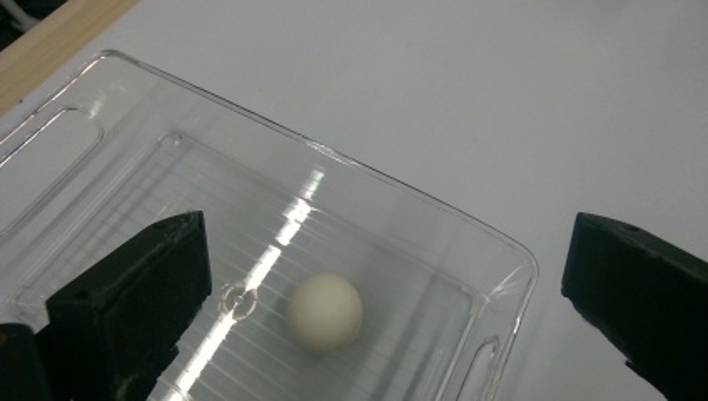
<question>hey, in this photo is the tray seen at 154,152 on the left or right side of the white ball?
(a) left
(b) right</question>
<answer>(a) left</answer>
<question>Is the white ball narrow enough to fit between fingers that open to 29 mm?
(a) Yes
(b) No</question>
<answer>(b) No</answer>
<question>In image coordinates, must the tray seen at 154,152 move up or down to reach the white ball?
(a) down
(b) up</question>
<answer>(a) down</answer>
